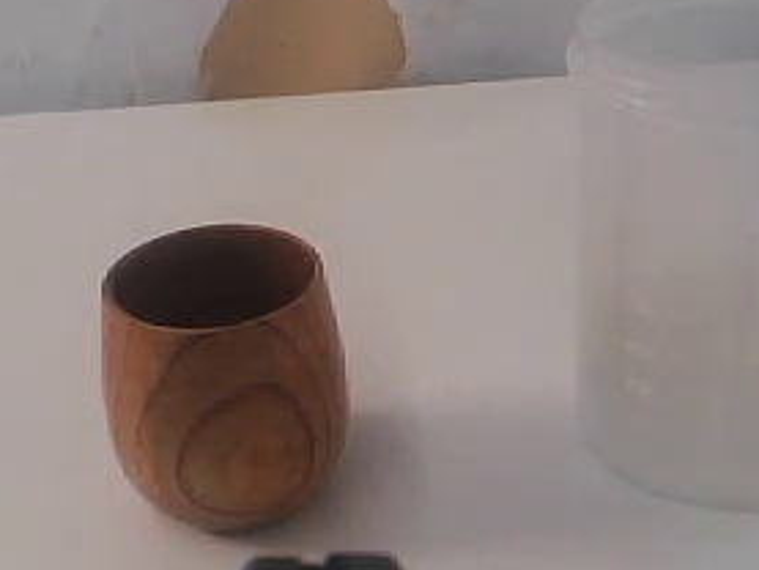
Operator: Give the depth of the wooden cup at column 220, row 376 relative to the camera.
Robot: The depth of the wooden cup at column 220, row 376 is 37.3 cm.
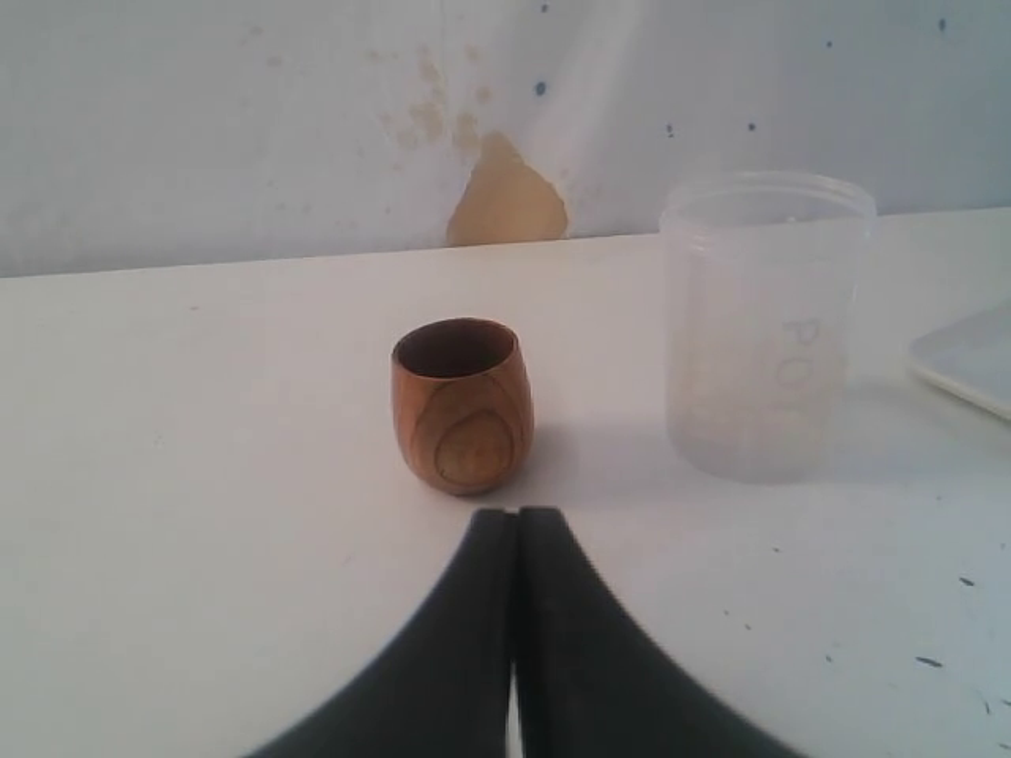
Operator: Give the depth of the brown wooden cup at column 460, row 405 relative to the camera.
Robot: The depth of the brown wooden cup at column 460, row 405 is 37.3 cm.
